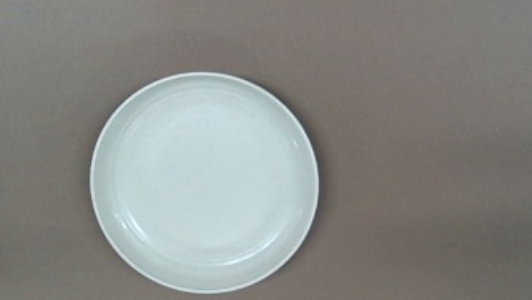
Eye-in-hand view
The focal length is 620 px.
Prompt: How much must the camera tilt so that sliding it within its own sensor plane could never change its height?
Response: 12 deg.

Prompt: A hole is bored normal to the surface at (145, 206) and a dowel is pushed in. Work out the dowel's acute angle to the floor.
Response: 86 deg.

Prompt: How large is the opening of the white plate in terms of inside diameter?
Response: 7 inches.

